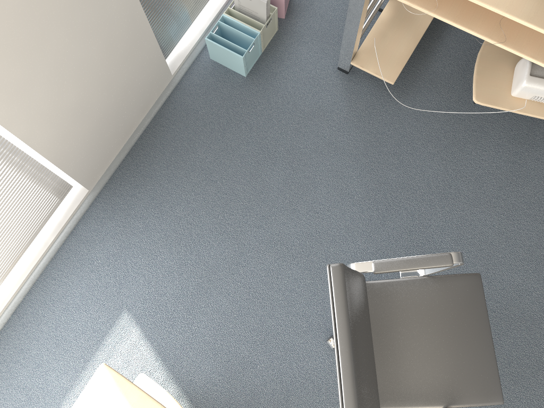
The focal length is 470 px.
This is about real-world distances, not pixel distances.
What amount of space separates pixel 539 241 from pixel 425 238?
1.89ft

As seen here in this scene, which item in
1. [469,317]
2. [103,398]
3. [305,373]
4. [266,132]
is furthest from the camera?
[266,132]

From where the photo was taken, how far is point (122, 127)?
2508 mm

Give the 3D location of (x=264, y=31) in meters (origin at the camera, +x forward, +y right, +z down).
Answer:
(2.64, -0.04, -0.97)

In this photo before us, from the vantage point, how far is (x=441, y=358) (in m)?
1.77

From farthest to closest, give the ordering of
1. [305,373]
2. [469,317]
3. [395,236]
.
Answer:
[395,236], [305,373], [469,317]

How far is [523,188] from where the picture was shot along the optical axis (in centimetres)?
250

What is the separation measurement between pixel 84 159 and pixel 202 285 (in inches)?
33.8

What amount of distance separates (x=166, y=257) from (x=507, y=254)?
1.75 m

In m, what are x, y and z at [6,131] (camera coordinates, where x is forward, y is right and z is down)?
(1.87, -1.05, -0.29)

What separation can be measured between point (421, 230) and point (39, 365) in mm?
2042

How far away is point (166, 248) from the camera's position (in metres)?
2.47

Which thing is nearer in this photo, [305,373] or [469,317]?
[469,317]

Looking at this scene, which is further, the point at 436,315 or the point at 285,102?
the point at 285,102

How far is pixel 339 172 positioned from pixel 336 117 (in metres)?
0.33

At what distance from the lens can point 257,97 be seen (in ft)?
8.85

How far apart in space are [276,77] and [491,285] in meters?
1.61

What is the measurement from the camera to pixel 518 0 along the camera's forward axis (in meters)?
1.78

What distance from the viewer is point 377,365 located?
5.95 feet

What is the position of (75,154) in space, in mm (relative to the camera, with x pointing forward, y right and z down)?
(2251, -941, -235)

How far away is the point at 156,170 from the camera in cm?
259

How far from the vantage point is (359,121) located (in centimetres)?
263

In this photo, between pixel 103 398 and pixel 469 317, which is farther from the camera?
pixel 469 317
